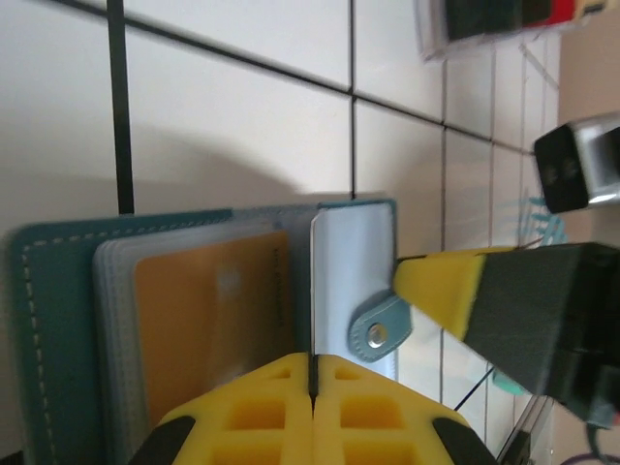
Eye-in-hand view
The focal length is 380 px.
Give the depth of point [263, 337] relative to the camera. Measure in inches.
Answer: 4.7 in, roughly.
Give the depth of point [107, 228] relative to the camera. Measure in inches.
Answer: 3.5 in, roughly.
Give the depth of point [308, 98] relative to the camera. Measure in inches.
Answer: 5.7 in, roughly.
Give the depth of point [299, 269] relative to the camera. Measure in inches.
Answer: 5.2 in, roughly.
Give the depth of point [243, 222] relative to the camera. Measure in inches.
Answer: 4.6 in, roughly.
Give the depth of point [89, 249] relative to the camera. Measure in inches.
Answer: 3.4 in, roughly.
